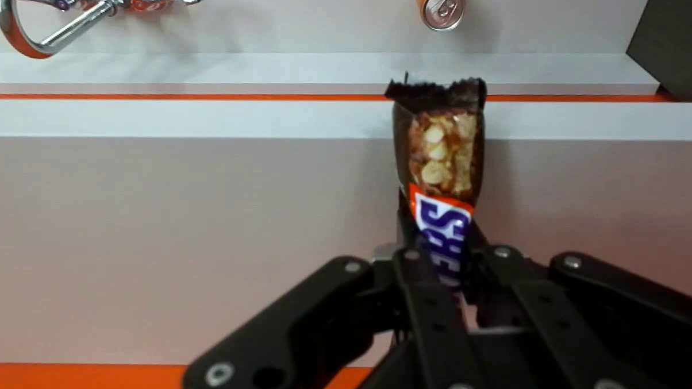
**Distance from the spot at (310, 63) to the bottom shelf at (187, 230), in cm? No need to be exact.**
49 centimetres.

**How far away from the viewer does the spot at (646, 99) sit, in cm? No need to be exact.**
56 centimetres.

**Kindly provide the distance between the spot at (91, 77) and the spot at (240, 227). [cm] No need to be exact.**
56 centimetres.

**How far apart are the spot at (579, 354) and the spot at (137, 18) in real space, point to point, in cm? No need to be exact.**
72 centimetres.

